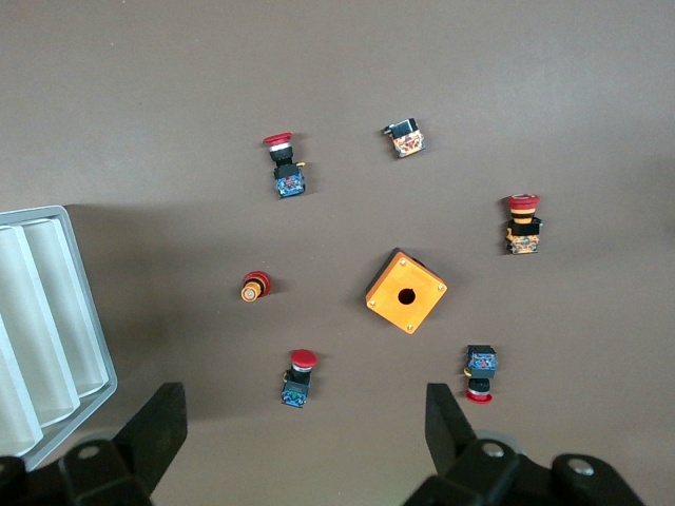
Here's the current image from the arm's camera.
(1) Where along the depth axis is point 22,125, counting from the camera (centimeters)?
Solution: It's about 54.2 centimeters away.
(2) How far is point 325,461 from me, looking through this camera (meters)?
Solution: The depth is 0.647 meters.
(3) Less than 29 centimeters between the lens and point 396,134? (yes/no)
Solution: No.
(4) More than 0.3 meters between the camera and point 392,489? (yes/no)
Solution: Yes.
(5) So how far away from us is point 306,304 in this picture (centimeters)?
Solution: Depth: 58.6 centimeters.
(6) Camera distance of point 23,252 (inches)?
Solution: Looks like 19.2 inches.
